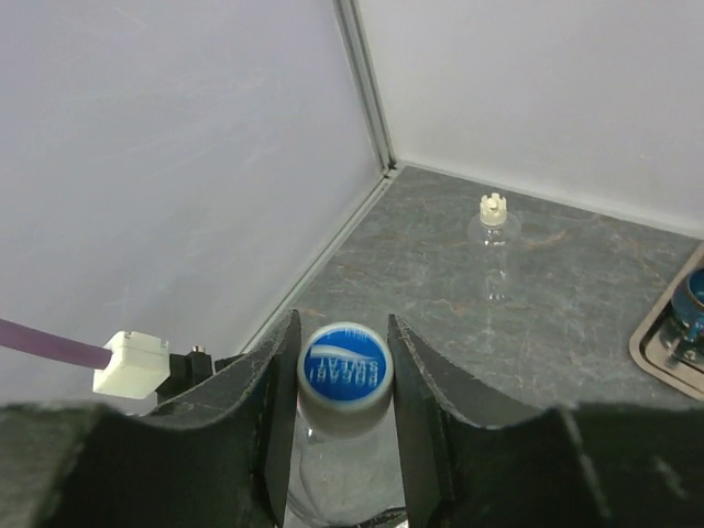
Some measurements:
Please estimate how far point (635, 91) lies from point (337, 427). (in meters)
0.646 metres
Depth to point (140, 285), please. (in meters)
0.598 metres
Is point (144, 381) more than 0.29 metres from where the picture was taken?
no
Where along the depth axis is point (216, 163), counting from the camera in meters?
0.630 metres
How distant is point (425, 504) from point (140, 285) in meters?
0.601 metres
From this vantage point, how far off is point (635, 91) in meters?
0.563 metres
how far is it point (482, 179) to point (144, 381)
(in meters)
0.778 metres
Estimate the camera's range to point (425, 504). (in meters)
0.082 metres
